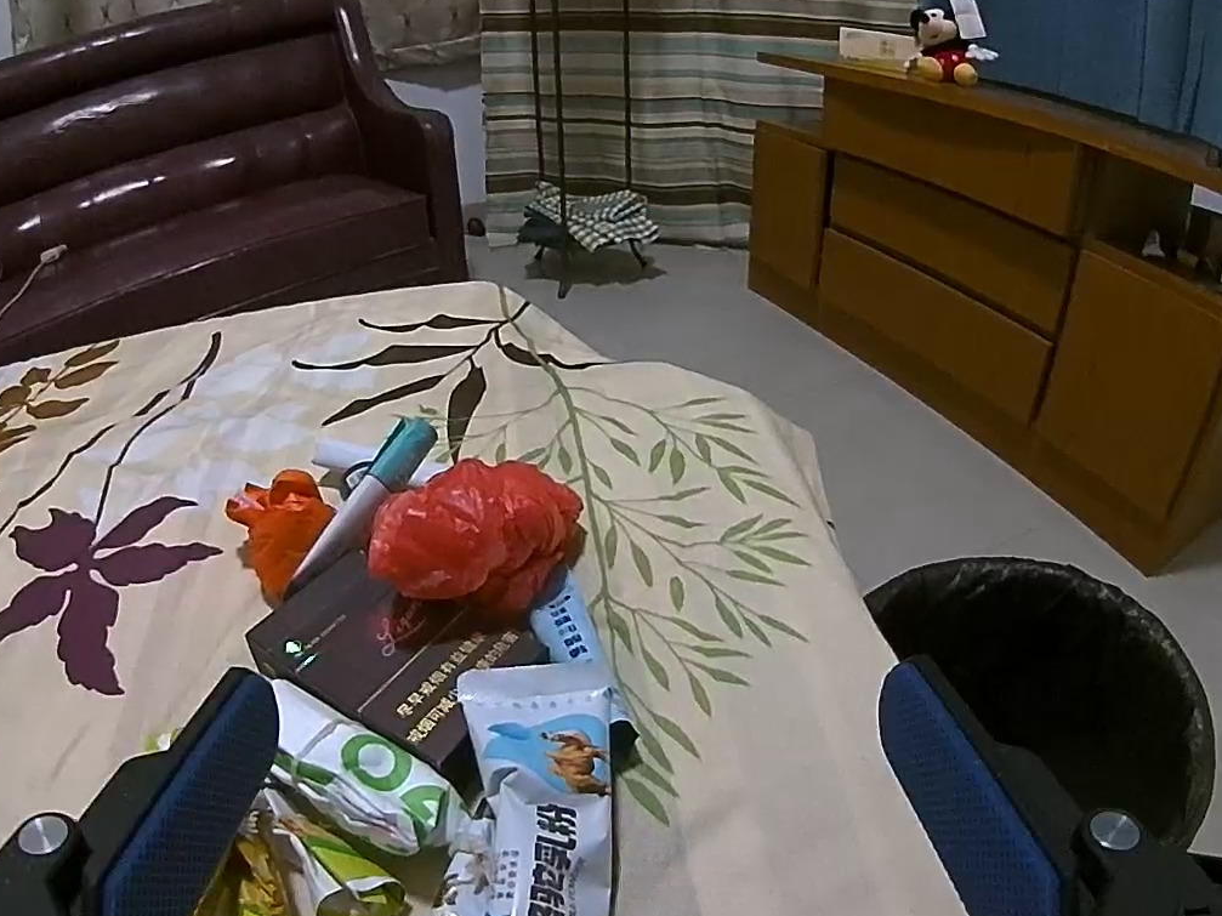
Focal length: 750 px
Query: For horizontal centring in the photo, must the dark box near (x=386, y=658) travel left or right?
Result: Right
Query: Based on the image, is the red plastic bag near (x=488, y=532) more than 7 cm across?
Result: No
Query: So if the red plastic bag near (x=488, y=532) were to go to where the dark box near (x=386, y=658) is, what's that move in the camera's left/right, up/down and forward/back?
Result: Left 3.2 cm, down 3.9 cm, back 0.4 cm
